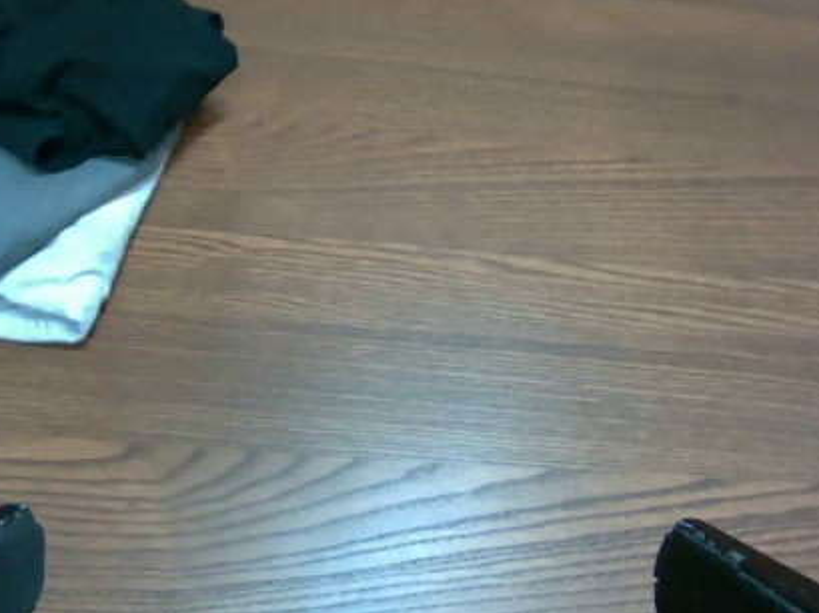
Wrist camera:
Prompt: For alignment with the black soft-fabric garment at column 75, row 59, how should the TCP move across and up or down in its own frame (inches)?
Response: The gripper should go 6.8 inches left and 1.4 inches up.

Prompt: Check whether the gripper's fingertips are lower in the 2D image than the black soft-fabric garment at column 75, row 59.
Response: Yes.

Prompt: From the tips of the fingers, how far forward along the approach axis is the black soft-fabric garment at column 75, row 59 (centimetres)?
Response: Something like 35.6 centimetres.

